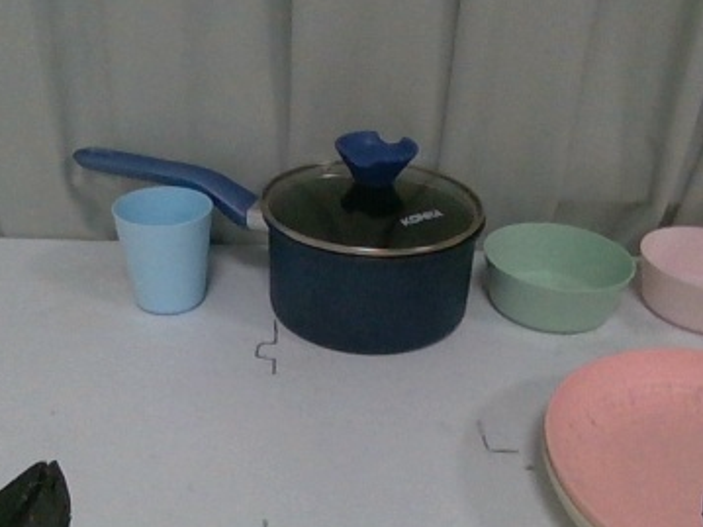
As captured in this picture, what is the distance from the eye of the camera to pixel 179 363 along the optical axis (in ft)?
1.832

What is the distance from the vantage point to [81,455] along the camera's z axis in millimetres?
467

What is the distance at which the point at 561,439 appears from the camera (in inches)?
18.49

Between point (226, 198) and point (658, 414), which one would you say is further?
point (226, 198)

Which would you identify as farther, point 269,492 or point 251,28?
point 251,28

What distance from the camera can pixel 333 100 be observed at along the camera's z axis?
25.07 inches

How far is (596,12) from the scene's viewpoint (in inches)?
24.16

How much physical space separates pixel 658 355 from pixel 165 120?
414 millimetres

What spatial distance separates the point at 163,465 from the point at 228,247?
0.951ft

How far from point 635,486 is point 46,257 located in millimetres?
511

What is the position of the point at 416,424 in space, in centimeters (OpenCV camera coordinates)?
(4.2, 10.5, 51.2)

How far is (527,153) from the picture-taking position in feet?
2.187

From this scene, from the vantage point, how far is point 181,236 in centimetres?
57.7

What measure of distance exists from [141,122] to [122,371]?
0.699ft

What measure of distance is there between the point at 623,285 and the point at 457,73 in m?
0.207

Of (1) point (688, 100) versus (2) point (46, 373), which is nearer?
(2) point (46, 373)

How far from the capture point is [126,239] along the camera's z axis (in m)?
0.580

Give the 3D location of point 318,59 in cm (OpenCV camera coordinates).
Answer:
(-2.7, -15.8, 61.7)

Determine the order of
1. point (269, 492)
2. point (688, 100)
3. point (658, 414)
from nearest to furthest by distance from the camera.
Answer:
point (269, 492), point (658, 414), point (688, 100)

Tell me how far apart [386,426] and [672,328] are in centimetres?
27.4

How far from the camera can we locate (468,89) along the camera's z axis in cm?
63.1

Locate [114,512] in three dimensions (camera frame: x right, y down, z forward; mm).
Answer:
(-134, 140, 426)

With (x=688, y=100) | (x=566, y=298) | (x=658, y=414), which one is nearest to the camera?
(x=658, y=414)
